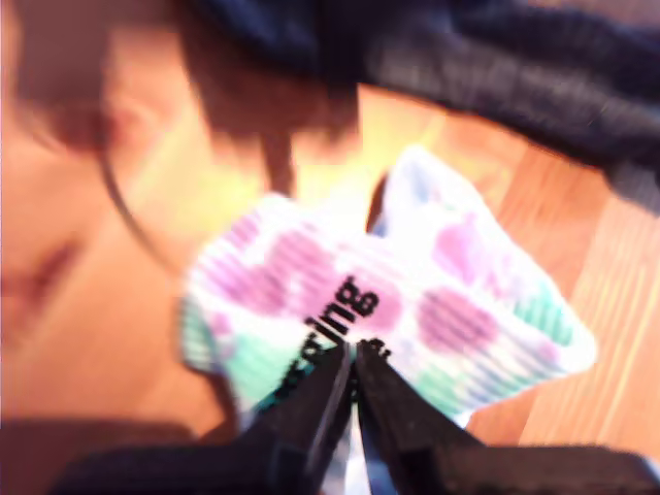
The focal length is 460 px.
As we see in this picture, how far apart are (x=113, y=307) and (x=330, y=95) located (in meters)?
0.12

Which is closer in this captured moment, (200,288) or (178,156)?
(200,288)

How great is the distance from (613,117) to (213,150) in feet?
0.57

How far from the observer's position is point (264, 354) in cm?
14.6

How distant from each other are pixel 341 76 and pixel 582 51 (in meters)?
0.10

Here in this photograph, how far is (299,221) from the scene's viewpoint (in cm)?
16.2

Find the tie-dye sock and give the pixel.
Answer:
(414,299)

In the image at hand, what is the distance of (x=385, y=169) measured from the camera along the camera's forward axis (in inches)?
8.10

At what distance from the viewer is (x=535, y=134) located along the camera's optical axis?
0.22 metres

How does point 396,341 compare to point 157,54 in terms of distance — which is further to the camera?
point 157,54

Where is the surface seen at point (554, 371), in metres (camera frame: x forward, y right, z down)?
(0.139, 0.063, 0.034)

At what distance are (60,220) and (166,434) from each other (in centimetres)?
8.9

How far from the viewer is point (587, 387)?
0.678 feet

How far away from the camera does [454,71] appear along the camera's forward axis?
20.9cm

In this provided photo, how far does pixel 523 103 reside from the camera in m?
0.21

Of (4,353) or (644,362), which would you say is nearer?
(4,353)

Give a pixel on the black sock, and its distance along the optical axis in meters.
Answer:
(515, 62), 0.211 meters

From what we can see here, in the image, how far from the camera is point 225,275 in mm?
156

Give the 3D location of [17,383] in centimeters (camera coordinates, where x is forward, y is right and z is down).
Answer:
(16.3, -11.3, 4.4)
